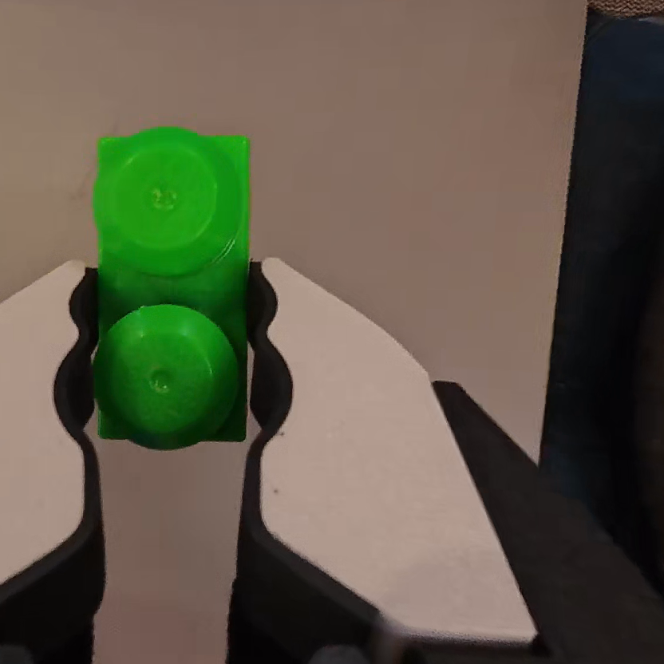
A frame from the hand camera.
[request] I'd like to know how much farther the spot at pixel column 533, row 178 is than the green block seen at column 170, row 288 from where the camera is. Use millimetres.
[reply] 184 millimeters
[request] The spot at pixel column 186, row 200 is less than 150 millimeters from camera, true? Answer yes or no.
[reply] yes
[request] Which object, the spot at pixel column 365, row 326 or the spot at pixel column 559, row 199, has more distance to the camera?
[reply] the spot at pixel column 559, row 199
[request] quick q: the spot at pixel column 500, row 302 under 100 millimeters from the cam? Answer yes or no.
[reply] no
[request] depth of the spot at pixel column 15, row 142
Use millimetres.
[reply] 278 millimeters
